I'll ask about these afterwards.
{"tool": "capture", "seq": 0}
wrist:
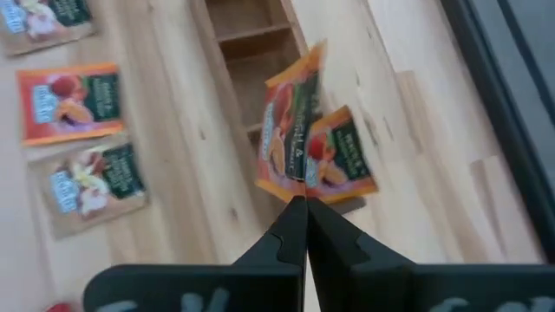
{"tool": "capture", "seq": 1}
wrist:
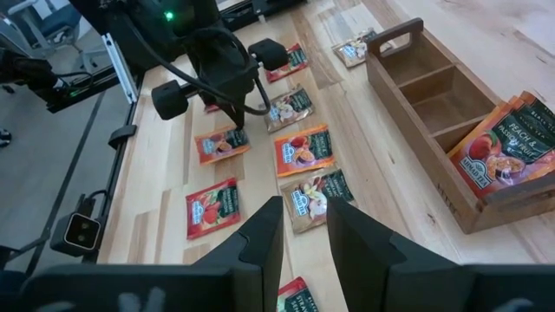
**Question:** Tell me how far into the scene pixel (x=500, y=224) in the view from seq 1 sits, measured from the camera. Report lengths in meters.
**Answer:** Around 0.243 metres.

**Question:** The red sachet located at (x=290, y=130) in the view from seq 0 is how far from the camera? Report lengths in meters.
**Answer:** Somewhere near 0.136 metres.

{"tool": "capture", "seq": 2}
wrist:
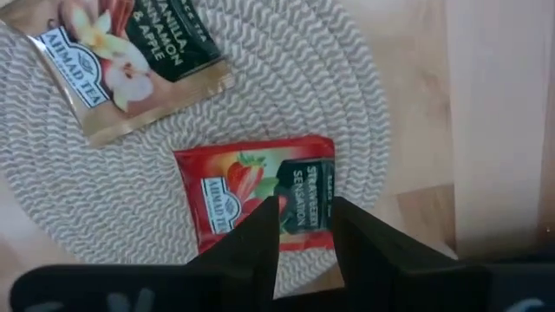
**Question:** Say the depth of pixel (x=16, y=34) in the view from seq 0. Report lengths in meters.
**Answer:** Around 0.236 metres.

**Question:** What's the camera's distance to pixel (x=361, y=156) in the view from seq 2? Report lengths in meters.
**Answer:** It's roughly 0.138 metres from the lens.

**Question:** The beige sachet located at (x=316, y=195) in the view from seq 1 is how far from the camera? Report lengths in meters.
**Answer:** The depth is 0.323 metres.

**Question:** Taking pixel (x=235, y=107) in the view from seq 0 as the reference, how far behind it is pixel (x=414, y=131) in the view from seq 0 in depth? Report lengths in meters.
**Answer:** The gap is 0.081 metres.

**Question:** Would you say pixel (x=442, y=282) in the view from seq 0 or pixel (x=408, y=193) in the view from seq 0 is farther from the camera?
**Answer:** The more distant is pixel (x=408, y=193) in the view from seq 0.

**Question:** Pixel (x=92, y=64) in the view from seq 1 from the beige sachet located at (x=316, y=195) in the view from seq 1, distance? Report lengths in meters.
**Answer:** Estimated: 3.388 metres.

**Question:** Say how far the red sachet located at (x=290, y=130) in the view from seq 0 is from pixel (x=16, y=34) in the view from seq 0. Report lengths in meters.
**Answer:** approx 0.265 metres

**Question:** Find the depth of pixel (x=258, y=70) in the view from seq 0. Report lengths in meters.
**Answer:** Around 0.267 metres.

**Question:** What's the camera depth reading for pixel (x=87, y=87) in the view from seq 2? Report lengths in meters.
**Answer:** I'd estimate 0.127 metres.

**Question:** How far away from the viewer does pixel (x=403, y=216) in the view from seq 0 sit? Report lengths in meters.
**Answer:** Its depth is about 0.277 metres.

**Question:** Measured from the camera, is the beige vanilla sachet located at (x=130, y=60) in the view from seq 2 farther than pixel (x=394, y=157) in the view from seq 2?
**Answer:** no

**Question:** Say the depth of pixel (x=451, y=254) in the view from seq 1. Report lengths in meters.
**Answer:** The depth is 0.249 metres.

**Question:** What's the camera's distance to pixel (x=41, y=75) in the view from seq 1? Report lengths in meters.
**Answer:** I'd say 0.648 metres.

